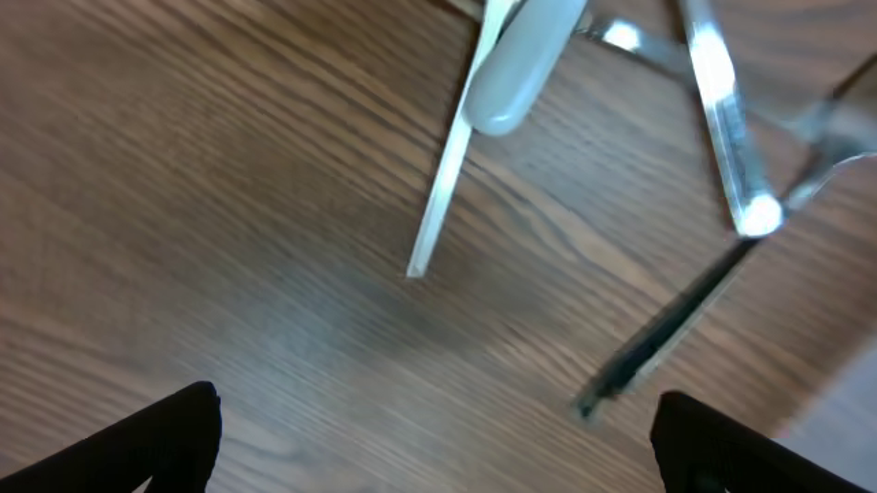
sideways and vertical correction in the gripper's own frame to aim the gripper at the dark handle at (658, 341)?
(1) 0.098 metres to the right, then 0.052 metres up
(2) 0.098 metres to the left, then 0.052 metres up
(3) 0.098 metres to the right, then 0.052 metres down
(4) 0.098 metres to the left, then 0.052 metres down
3

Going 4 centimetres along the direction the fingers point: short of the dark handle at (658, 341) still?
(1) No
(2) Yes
2

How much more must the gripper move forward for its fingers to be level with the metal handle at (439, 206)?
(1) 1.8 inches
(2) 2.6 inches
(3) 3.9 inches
3

